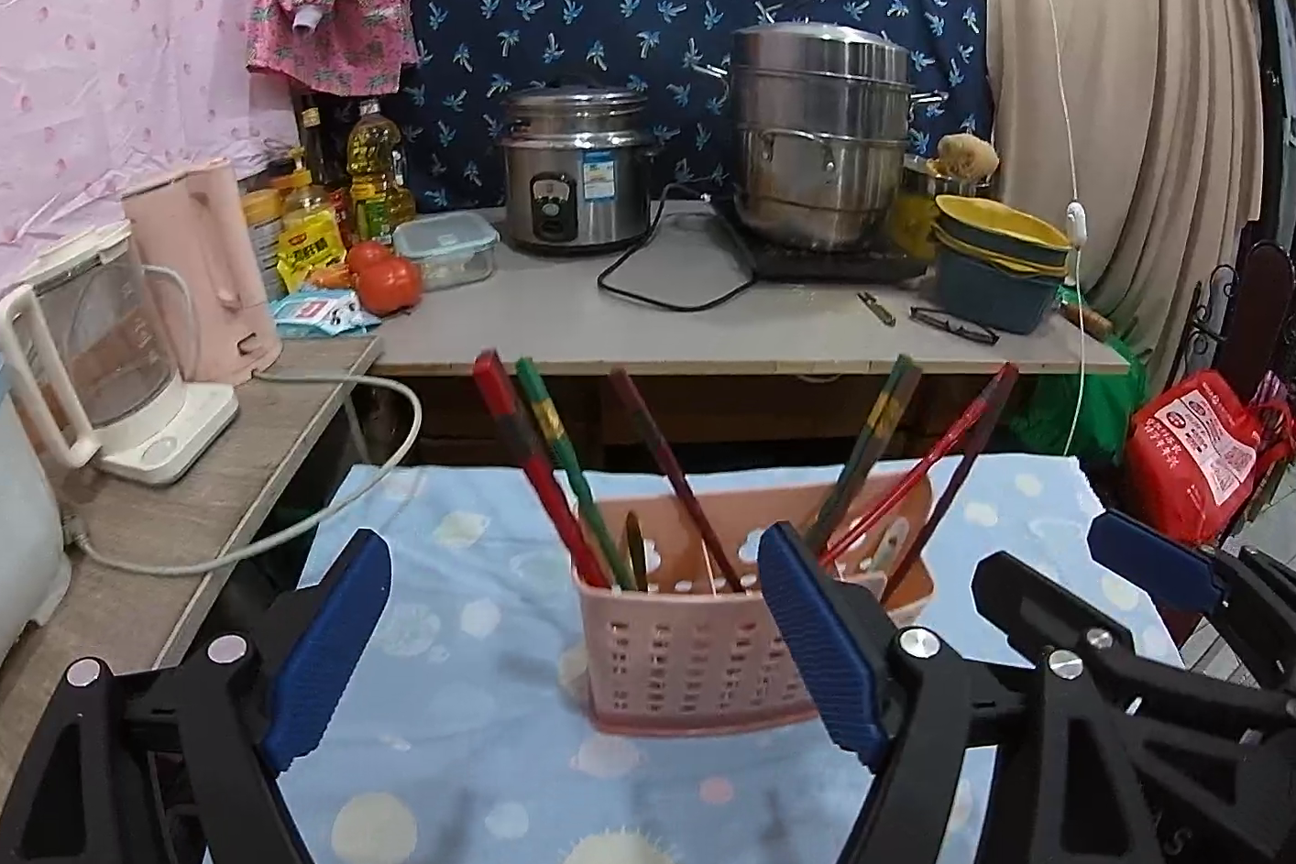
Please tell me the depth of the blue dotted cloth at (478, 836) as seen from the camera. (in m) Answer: Somewhere near 0.233m.
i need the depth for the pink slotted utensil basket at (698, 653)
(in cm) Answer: Depth: 23.7cm.
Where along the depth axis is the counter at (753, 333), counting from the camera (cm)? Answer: Looks like 64.6cm.
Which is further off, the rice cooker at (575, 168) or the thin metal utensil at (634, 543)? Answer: The rice cooker is deeper.
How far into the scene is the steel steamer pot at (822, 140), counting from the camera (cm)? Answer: Roughly 64.6cm from the viewpoint.
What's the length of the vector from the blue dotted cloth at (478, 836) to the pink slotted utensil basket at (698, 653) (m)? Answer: Somewhere around 0.168m.
